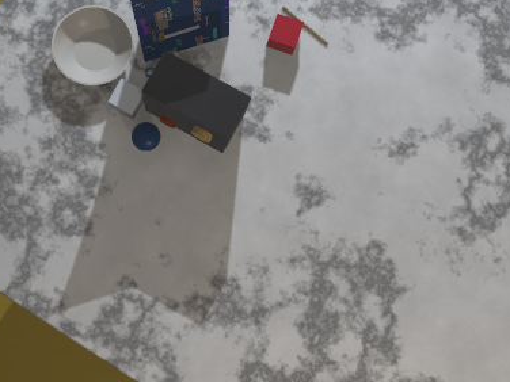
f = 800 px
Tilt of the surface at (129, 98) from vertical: 89 deg
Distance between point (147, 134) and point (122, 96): 6 cm
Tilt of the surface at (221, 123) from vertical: 90 deg
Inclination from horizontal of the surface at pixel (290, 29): 0 deg
